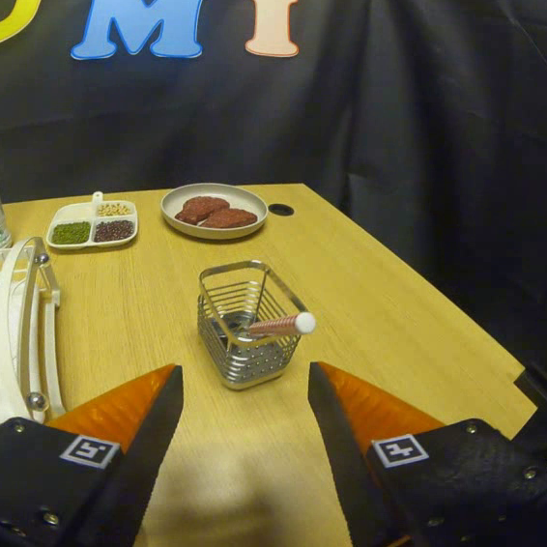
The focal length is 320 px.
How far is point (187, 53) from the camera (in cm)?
67.6
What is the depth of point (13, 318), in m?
0.28
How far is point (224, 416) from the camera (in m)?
0.24
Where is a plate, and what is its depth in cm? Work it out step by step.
Position in the image: (241, 198)
Opposite edges: (162, 211), (267, 211)
Span in the image = 267 - 162 = 105 px
Physical span ≈ 20.5 cm
Distance = focal length * physical span / span in the image = 320 * 20.5 / 105 = 62.5 cm
